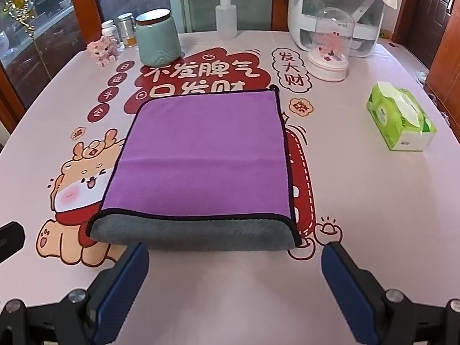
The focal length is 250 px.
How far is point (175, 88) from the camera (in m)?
0.529
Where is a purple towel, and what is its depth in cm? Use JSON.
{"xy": [201, 177], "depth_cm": 38.1}
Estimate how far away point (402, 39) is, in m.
2.401
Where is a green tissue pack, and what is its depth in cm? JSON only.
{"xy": [403, 123], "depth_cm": 36.9}
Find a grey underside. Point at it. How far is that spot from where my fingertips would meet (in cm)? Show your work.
Where the fingertips would meet: pixel (236, 244), depth: about 12.9 cm
Grey underside: pixel (162, 234), depth: about 31.1 cm
Forward = object depth - fingertip depth = 31.1 - 12.9 = 18.2 cm
Right of the fingertips: about -9.5 cm
Down from the fingertips: about 4.0 cm
Total distance = sqrt(forward^2 + right^2 + down^2) = sqrt(18.2^2 + (-9.5)^2 + 4.0^2) = 20.9 cm
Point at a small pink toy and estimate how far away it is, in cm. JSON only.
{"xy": [103, 51], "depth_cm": 59.9}
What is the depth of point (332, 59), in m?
0.514
